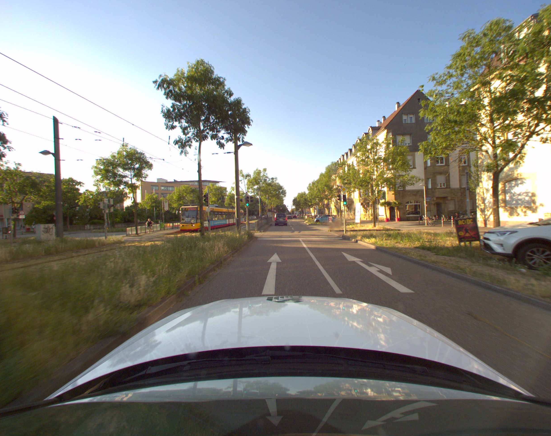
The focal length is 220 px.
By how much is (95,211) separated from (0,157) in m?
36.1

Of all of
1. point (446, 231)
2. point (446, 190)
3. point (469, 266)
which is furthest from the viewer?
point (446, 190)

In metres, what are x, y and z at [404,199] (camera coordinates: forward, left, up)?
(34.22, -20.74, 2.89)

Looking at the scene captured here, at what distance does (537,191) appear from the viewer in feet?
46.6

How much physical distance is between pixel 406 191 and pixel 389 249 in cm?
3064

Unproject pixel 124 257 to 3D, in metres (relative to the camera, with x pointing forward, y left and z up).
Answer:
(5.98, 4.04, -1.05)

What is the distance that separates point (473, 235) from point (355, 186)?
38.3 ft

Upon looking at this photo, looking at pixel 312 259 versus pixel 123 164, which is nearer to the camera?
pixel 312 259

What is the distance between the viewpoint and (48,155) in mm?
14778

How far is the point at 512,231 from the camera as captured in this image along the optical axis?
583 cm

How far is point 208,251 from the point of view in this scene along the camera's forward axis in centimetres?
752

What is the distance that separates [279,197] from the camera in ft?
192

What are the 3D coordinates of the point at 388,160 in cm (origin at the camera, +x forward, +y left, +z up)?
(2062, -1102, 547)

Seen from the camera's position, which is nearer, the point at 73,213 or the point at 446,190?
the point at 446,190

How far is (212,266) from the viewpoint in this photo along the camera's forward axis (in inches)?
243

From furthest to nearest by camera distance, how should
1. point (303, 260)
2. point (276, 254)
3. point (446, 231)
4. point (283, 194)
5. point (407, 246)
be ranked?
point (283, 194), point (446, 231), point (407, 246), point (276, 254), point (303, 260)

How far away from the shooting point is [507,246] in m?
5.86

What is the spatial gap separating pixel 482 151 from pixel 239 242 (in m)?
11.3

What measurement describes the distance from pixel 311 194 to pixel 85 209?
4085 centimetres

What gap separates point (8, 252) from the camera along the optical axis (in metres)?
10.3

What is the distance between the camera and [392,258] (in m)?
7.50

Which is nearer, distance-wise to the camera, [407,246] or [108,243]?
[407,246]

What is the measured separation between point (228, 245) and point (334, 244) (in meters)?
5.59
